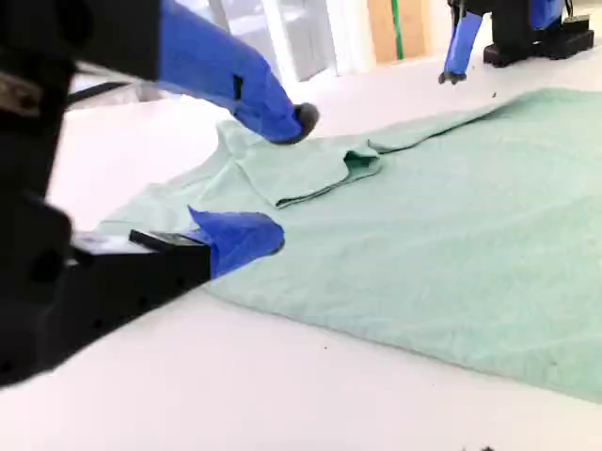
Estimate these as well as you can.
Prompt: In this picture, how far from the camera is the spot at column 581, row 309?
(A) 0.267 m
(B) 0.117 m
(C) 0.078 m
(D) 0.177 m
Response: D

